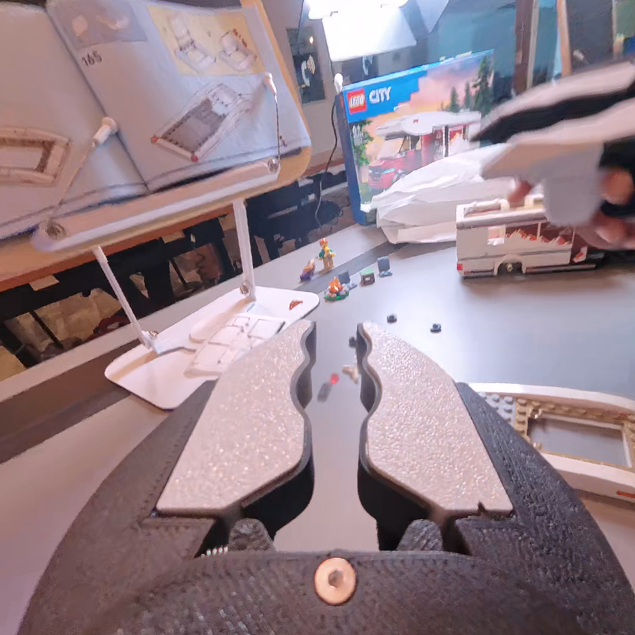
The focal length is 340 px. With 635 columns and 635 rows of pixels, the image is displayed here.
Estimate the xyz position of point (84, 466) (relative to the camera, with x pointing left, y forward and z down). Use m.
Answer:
(0.184, 0.271, 0.121)

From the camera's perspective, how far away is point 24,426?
0.341 meters

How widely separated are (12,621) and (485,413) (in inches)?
10.41

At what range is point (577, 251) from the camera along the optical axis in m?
0.343

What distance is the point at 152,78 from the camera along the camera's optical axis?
29.6 cm

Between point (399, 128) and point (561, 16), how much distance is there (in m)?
0.596

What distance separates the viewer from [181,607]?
0.145 feet

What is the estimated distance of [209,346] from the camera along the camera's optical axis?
0.373 m

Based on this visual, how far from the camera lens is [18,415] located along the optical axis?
0.363m

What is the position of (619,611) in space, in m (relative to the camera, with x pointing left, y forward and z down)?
(-0.045, 0.043, 0.044)

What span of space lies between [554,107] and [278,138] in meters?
0.247

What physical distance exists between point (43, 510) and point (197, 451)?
0.851ft

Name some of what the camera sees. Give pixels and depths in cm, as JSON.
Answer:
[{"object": "worktop", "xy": [502, 337], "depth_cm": 28.6}]

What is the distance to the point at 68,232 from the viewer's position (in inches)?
10.25

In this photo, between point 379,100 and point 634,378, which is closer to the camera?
point 634,378

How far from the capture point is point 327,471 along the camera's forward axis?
21.0 centimetres
